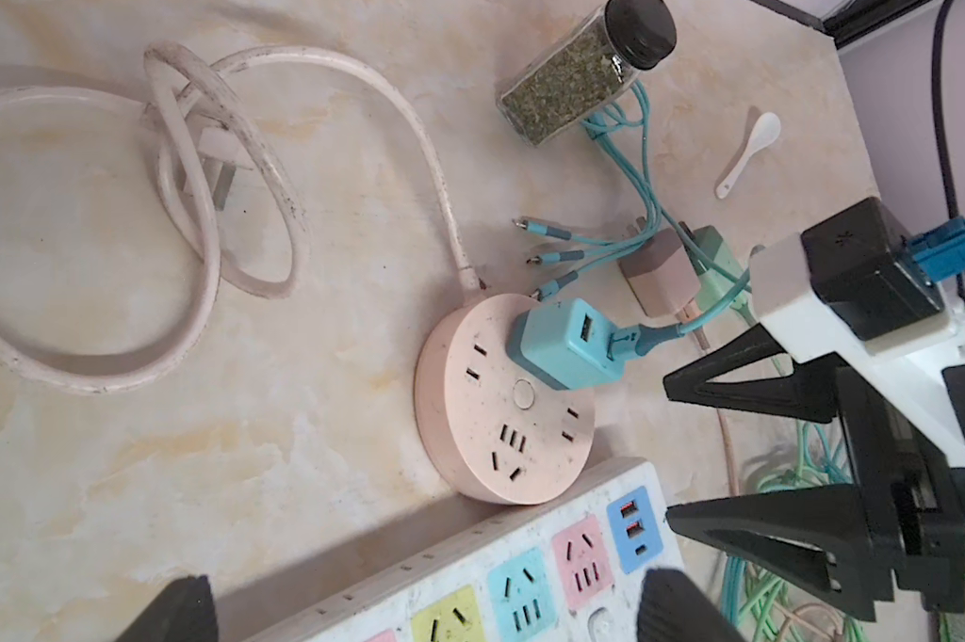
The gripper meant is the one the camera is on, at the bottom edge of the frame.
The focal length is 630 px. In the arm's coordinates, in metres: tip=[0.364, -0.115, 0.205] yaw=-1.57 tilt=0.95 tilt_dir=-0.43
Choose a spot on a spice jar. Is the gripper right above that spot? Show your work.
Spice jar: at (584, 77)
Spot straight below the gripper: (171, 555)
Error right in the picture ≈ 0.183 m
Error up in the picture ≈ 0.232 m
Picture right, in the arm's axes = (cos(yaw), sin(yaw)) = (cos(-1.57), sin(-1.57)) = (0.001, -1.000)
Picture up, in the arm's axes = (-sin(yaw), cos(yaw)) = (1.000, 0.001)
Move = error right · picture right + error up · picture up = 0.183 · (0.001, -1.000) + 0.232 · (1.000, 0.001) = (0.232, -0.183) m
Target = tip + move = (0.364, -0.115) + (0.232, -0.183) = (0.596, -0.298) m
Length of the move = √(0.232² + (-0.183)²) = 0.295 m
Lined up (within 0.02 m)? 0.295 ≥ 0.02, so no
